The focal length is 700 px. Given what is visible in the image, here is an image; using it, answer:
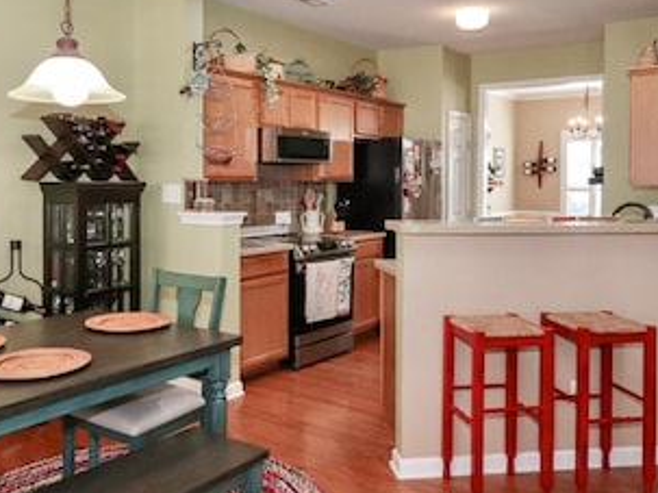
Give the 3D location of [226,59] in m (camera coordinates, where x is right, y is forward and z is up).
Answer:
(-0.71, 4.77, 1.29)

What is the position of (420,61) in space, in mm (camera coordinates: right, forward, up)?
(855, 6741, 1766)

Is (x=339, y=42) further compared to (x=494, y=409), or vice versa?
(x=339, y=42)

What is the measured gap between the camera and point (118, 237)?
419 centimetres

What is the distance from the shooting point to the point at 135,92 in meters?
4.55

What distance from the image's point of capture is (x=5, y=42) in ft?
12.5

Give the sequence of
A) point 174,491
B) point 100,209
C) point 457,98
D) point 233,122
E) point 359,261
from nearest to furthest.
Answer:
point 174,491 → point 100,209 → point 233,122 → point 359,261 → point 457,98

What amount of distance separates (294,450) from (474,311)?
3.72 feet

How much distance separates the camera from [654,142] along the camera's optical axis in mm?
5097

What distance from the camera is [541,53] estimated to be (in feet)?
22.3

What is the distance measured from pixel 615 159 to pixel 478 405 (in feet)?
12.0

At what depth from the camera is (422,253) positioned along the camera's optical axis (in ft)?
10.8

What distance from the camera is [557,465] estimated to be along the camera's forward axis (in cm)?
344

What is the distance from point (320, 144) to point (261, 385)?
2009mm

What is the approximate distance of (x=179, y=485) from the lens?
204 centimetres

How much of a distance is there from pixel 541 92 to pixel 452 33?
4486mm

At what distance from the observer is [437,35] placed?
622 cm

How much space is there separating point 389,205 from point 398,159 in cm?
41

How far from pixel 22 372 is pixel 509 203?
32.0ft

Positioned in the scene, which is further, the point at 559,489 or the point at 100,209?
the point at 100,209

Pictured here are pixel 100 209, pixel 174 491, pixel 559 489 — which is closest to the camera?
pixel 174 491

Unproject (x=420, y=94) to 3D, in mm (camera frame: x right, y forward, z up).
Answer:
(858, 6778, 1461)

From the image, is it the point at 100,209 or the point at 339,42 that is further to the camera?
the point at 339,42
